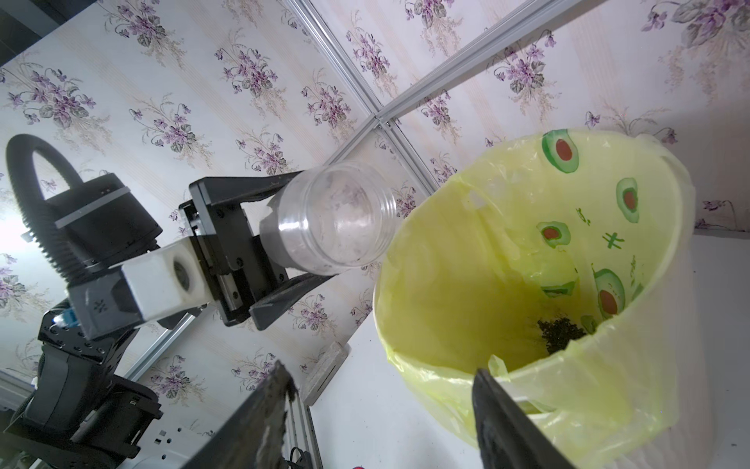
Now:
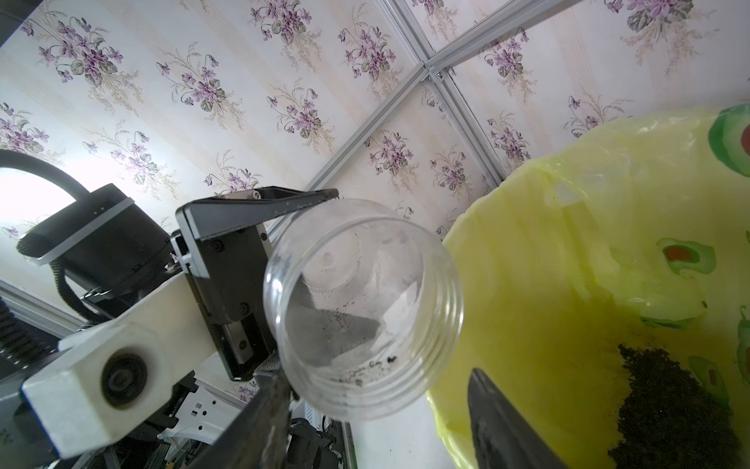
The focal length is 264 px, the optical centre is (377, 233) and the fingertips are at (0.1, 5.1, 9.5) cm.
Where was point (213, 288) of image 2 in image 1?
[216, 244]
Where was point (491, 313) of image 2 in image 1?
[433, 293]
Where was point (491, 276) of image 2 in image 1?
[431, 264]
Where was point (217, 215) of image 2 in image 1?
[227, 186]
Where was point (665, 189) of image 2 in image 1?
[529, 187]
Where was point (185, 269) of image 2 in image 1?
[190, 232]
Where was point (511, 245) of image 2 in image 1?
[444, 240]
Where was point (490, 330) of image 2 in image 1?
[434, 307]
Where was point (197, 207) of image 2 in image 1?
[210, 180]
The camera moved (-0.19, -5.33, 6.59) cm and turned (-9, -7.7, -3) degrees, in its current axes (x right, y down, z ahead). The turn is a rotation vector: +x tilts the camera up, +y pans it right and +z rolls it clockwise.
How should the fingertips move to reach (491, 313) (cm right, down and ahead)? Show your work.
Same point in image 1: (433, 293)
Lens distortion: small
Corrected for the turn = (433, 293) rotated by (9, 7.7, 3) degrees = (467, 256)
Disparity in y = 256 − 313 = -57 px
Pixels from centre = 256 − 233 = 23 px
Depth = (focal length × move down − pixels from centre × move ahead) ÷ disparity = (264 × (-5.33) − 23 × 6.59) ÷ (-57) = (-1407.12 − 151.57) ÷ (-57) = -1558.69 ÷ (-57) = 27.3 cm
Right of the camera ≈ 11.9 cm
Down from the camera ≈ 7.8 cm
Offset = (right, down, depth) − fingertips = (11.9, 7.8, 27.3) − (0.1, 5.1, 9.5) = (11.8, 2.7, 17.8) cm
Is that point where the fingertips would close? no
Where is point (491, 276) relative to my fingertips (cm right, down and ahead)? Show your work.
Same point in image 1: (431, 264)
Lens distortion: small
Corrected for the turn = (431, 264) rotated by (9, 7.7, 3) degrees = (468, 227)
Disparity in y = 227 − 276 = -49 px
Pixels from centre = 227 − 233 = -6 px
Depth = (focal length × move down − pixels from centre × move ahead) ÷ disparity = (264 × (-5.33) − (-6) × 6.59) ÷ (-49) = (-1407.12 − (-39.54)) ÷ (-49) = -1367.58 ÷ (-49) = 27.9 cm
Right of the camera ≈ 12.1 cm
Down from the camera ≈ 4.3 cm
Offset = (right, down, depth) − fingertips = (12.1, 4.3, 27.9) − (0.1, 5.1, 9.5) = (12.0, -0.8, 18.4) cm
Is that point where the fingertips would close? no
